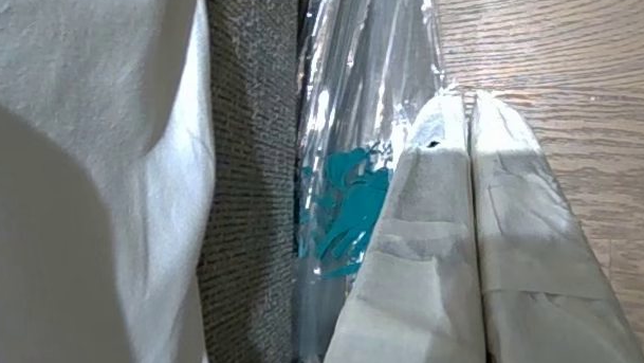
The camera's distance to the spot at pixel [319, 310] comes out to 0.505 metres.
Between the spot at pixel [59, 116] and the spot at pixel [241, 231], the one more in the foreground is the spot at pixel [59, 116].
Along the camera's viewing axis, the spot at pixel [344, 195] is 0.516 metres out.
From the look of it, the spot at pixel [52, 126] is 0.202 metres from the camera.
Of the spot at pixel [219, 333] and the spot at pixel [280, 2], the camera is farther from the spot at pixel [280, 2].
